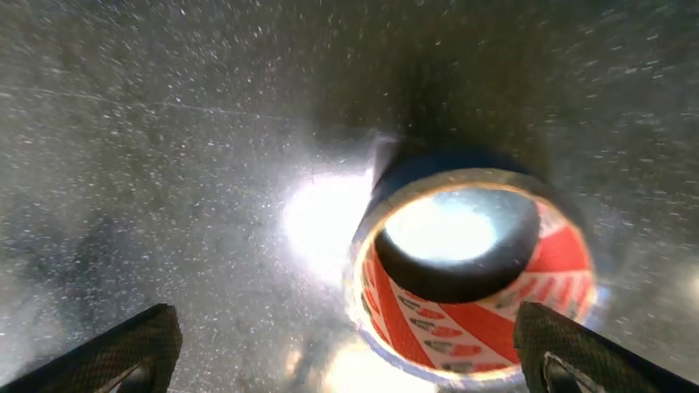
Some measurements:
Q: Suppose you drive the end effector forward by 8 cm. Would you still come up short of the tape roll seen at x=442, y=338? (yes/no)
A: No
Q: what's the side-to-side gap from the fingers to the tape roll seen at x=442, y=338
Roughly is fine.
A: Right 4 cm
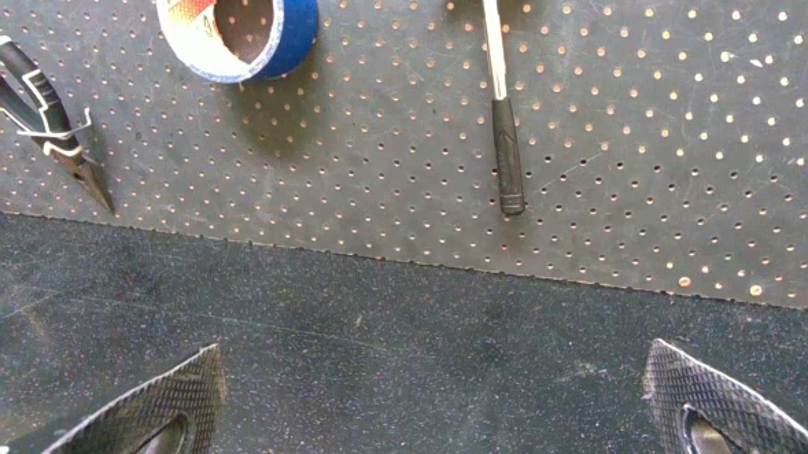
Q: Suppose you drive the end effector forward by 38 cm. Would you still come up short of the black handle seen at x=501, y=106? (yes/no)
A: No
Q: what's the side-to-side gap from the fingers to the pliers seen at x=44, y=122
Roughly is fine.
A: Left 33 cm
